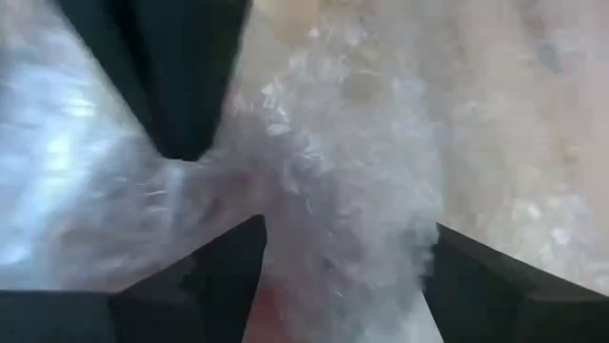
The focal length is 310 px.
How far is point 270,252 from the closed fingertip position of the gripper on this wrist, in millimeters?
29

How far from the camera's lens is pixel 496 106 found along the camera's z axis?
0.166m

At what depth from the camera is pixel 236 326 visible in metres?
0.077

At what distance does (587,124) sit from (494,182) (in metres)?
0.058

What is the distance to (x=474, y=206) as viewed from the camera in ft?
0.545

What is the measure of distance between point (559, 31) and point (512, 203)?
0.314 feet

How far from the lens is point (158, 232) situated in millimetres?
119

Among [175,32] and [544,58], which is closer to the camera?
[175,32]

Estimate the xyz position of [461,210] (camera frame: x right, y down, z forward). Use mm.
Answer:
(85, 20, 166)

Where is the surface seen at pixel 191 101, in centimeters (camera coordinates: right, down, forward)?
(-2.3, -1.5, 6.3)

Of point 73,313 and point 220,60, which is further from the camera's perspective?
point 220,60

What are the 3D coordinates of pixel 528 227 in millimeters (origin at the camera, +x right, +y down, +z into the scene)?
(122, 30, 167)

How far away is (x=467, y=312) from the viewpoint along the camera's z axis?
0.237 ft

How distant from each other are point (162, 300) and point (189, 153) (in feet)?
0.120

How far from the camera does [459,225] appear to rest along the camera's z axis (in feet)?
0.542

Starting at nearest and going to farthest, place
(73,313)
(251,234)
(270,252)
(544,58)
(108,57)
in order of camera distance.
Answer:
1. (73,313)
2. (108,57)
3. (251,234)
4. (270,252)
5. (544,58)

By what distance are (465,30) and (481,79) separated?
0.028 meters

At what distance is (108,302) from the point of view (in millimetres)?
34

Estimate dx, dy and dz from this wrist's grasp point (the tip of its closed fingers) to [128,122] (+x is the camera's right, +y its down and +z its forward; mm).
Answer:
(-85, -40, 20)

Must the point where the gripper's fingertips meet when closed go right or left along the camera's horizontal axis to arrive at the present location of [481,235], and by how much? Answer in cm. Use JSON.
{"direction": "right", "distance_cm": 8.5}

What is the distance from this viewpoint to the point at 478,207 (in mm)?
166

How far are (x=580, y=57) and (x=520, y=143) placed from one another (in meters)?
0.055

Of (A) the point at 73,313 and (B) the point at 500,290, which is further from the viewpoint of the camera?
(B) the point at 500,290

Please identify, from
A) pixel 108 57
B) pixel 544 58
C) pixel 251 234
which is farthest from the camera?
pixel 544 58

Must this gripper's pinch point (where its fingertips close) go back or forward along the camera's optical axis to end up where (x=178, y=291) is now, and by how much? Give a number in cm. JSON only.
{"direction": "back", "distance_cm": 5.3}

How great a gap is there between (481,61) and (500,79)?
0.047 feet

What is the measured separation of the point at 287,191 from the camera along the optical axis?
122mm
